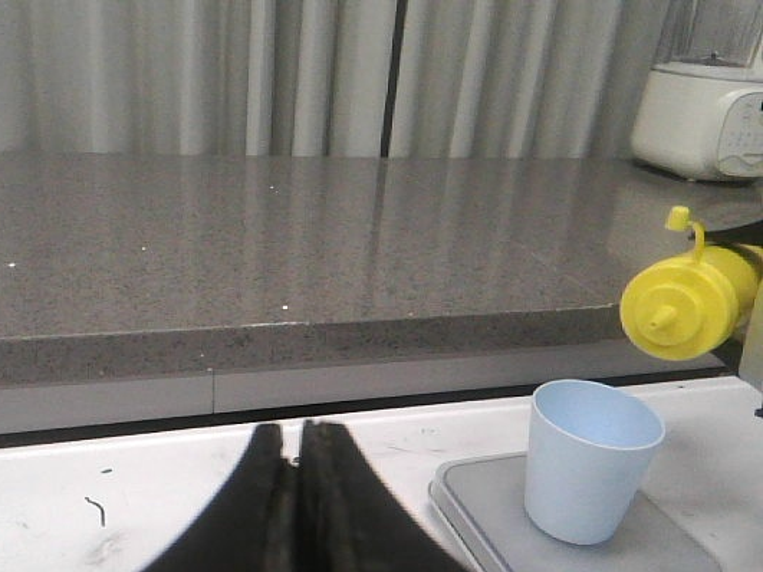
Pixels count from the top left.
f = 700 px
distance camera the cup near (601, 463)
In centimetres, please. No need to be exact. Maybe 41 centimetres.
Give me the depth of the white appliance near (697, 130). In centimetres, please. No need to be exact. 113 centimetres.
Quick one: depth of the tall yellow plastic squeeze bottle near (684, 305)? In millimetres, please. The camera is 427 millimetres from the tall yellow plastic squeeze bottle near (684, 305).
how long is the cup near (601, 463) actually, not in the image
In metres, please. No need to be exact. Probably 0.10 metres.
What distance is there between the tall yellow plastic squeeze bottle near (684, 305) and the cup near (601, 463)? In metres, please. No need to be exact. Straight line: 0.11 metres.
